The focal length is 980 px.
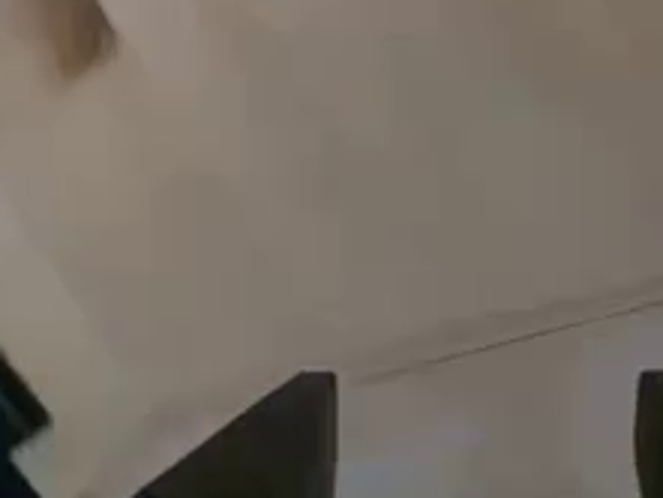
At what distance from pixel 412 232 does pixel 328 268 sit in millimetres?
19

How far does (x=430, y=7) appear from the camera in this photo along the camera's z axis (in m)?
0.165

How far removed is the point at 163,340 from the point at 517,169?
0.087 meters

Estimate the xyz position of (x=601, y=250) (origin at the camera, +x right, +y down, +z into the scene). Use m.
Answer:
(0.050, 0.000, 0.174)

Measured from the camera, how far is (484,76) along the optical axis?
16.7 centimetres

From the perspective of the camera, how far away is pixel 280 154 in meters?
0.185

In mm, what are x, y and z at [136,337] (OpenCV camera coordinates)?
(-42, 19, 214)

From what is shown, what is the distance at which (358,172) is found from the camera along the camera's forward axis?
0.182m

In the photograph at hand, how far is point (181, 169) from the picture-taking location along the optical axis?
0.632 feet

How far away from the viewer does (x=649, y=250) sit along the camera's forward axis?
17.1cm

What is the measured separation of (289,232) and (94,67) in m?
0.049

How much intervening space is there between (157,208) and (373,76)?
0.054m

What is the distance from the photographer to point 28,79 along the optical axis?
0.194 metres

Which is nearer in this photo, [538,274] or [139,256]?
[538,274]

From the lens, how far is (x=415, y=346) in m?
0.194

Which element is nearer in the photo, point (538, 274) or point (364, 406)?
point (538, 274)

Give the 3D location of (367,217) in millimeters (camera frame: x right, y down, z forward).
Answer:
(7, -6, 185)

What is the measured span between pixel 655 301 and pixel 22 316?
136 millimetres

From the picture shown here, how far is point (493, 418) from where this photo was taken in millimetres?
196
